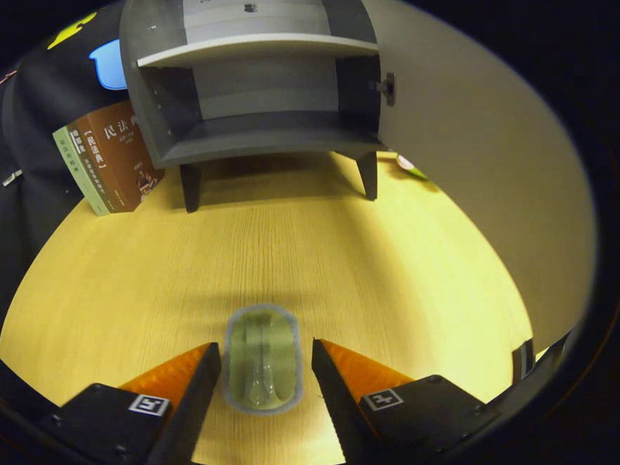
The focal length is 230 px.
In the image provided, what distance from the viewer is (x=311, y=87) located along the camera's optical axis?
1.626ft

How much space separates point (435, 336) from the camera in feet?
0.736

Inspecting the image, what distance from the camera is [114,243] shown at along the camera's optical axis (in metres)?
0.320

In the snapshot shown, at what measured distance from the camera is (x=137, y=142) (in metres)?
0.371

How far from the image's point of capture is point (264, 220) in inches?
14.43

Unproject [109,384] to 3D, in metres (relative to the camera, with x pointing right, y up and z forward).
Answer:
(-0.229, -0.211, 0.134)

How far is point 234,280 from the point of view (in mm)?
278

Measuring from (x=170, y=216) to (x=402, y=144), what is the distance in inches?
16.27

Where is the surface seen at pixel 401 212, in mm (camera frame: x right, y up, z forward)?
(168, 43, 400)

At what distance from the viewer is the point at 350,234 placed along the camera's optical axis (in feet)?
1.142

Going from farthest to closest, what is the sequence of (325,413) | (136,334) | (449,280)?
(449,280) → (136,334) → (325,413)

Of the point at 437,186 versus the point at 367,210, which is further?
the point at 367,210

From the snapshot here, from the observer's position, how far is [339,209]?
394 millimetres

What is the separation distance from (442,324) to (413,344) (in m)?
0.054

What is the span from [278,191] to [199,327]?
1.008 ft

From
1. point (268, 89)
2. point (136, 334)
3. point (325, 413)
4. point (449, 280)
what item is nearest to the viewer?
point (325, 413)

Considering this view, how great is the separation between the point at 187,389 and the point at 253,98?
0.646 meters

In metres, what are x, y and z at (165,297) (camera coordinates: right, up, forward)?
(-0.187, -0.098, 0.248)

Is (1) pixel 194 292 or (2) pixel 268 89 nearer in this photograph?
(1) pixel 194 292

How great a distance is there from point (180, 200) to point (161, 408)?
454 millimetres

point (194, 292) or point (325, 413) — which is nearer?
point (325, 413)

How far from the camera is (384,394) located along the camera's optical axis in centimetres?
6.8

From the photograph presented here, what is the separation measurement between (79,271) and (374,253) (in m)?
0.516
